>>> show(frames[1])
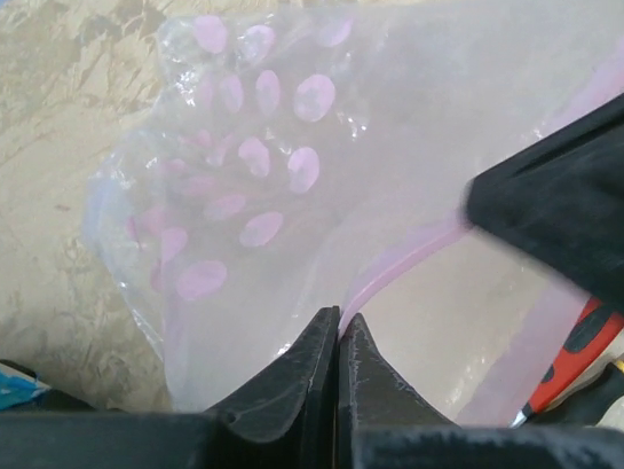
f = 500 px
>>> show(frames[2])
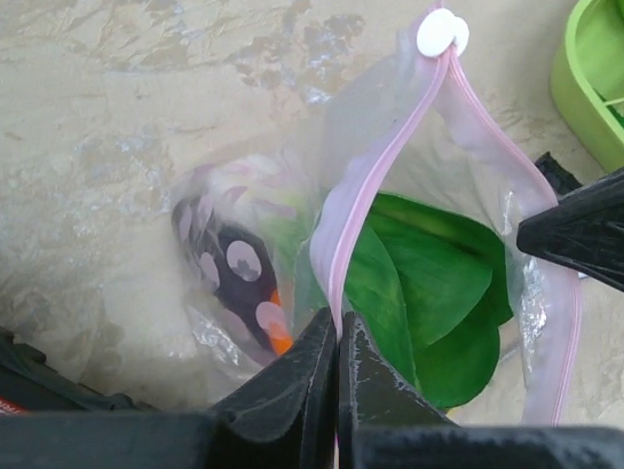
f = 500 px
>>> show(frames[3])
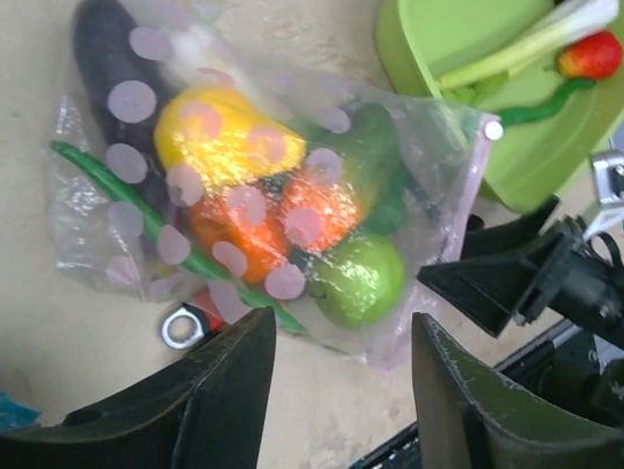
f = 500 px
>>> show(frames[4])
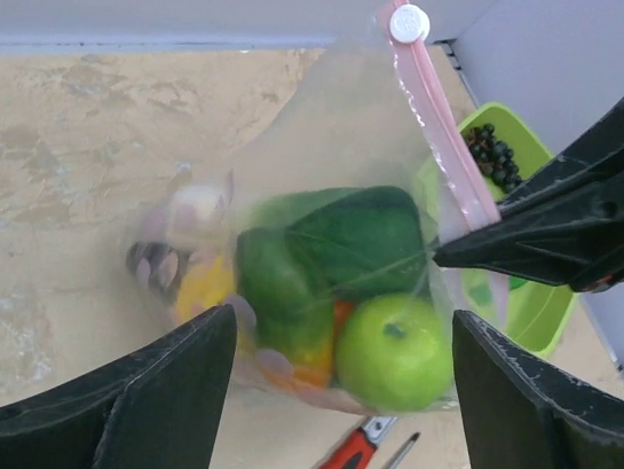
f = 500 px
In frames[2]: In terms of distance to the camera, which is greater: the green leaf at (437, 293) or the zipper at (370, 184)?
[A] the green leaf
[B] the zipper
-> A
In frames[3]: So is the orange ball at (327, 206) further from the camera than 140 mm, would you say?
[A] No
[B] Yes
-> B
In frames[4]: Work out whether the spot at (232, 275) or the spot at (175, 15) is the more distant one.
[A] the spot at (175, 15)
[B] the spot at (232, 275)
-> A
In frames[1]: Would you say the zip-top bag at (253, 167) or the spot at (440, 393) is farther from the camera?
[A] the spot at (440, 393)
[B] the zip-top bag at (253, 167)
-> B
